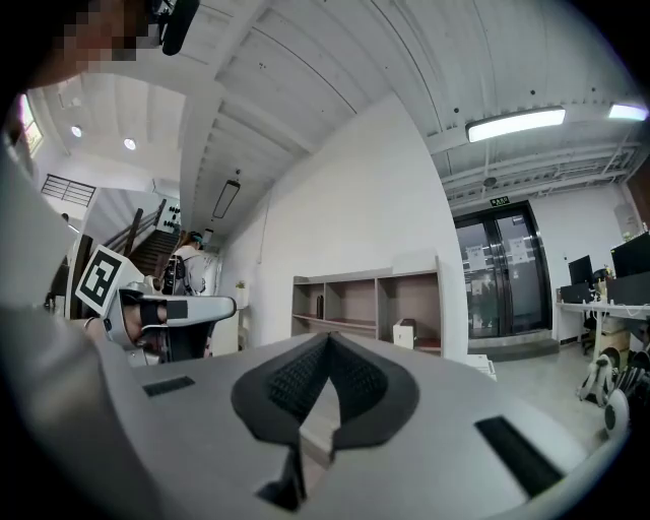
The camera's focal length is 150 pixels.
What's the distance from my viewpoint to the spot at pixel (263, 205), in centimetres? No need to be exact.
226 cm
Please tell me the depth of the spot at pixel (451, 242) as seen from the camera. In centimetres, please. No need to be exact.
56 cm
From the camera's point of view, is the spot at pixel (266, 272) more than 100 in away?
no
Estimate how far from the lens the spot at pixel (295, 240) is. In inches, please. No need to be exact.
55 in
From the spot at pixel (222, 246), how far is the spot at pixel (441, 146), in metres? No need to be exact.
5.75 m
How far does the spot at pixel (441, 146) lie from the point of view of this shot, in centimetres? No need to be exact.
126 cm
